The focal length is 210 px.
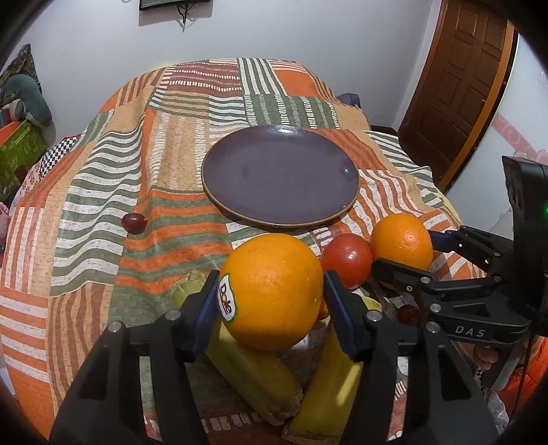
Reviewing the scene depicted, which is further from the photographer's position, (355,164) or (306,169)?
(355,164)

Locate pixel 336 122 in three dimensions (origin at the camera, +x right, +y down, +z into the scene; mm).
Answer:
(147, -234, 449)

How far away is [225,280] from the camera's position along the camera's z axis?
0.303 ft

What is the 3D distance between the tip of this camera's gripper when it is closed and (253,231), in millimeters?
75

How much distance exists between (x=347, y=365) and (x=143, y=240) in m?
0.20

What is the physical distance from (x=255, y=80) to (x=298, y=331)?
0.56 meters

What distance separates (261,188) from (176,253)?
0.12 metres

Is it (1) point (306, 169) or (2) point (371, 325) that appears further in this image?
(1) point (306, 169)

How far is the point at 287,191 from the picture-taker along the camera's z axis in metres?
0.23

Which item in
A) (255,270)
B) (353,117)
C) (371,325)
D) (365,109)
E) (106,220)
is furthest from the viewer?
(365,109)

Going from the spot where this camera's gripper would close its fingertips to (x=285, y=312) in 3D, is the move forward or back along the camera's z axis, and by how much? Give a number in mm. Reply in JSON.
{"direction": "back", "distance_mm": 43}

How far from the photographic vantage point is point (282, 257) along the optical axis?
0.315ft

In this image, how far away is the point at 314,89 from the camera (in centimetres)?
49.8

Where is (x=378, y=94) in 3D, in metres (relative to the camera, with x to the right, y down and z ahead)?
(0.952, -1.158, 1.500)

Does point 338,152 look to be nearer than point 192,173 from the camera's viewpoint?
No

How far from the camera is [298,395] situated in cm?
8.9

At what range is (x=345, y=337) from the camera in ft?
0.23

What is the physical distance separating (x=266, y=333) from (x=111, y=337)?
2.65 inches

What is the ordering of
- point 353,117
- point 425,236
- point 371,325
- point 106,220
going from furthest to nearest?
1. point 353,117
2. point 106,220
3. point 425,236
4. point 371,325

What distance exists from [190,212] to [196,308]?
5.39 inches

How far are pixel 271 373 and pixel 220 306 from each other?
0.167ft

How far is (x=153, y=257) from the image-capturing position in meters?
0.17

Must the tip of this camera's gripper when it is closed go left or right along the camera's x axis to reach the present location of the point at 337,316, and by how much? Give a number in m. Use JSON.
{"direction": "right", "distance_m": 0.028}

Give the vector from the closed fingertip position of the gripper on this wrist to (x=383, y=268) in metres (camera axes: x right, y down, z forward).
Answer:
(0.082, 0.001, 0.010)

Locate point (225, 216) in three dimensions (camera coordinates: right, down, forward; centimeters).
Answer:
(-5.0, -0.5, 21.0)

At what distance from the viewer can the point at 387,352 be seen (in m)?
0.05

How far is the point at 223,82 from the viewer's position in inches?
16.84
